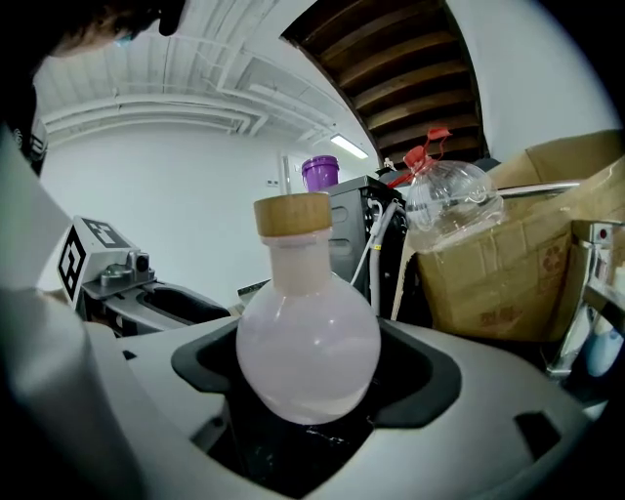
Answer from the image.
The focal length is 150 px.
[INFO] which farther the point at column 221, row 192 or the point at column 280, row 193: point at column 280, row 193
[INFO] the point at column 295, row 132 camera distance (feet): 8
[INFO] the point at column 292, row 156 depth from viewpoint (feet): 8
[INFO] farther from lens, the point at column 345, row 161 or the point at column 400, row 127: point at column 345, row 161
